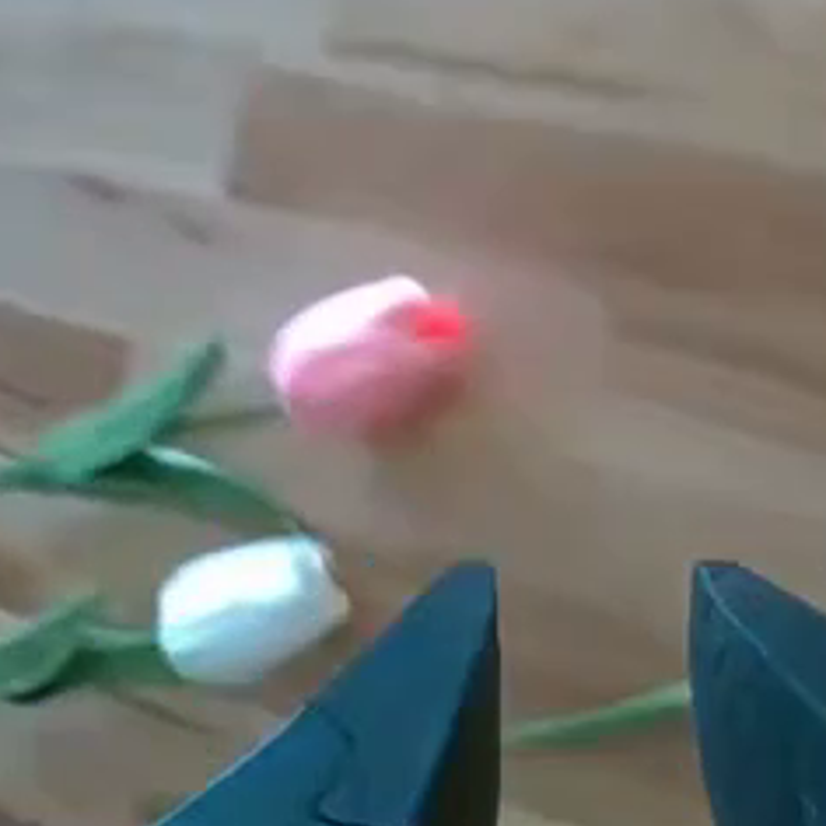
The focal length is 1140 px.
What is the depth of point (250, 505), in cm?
31.0
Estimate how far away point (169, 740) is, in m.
0.317
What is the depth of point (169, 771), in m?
0.317
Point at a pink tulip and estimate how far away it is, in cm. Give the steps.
Pixel: (372, 355)
Edge pixels: (284, 406), (466, 315)
Size in pixels = √((466 − 284)² + (406 − 315)²) = 203 px
Actual size ≈ 4.9 cm
Depth = focal length × actual size ÷ size in pixels = 1140 × 4.9 ÷ 203 = 27.5 cm
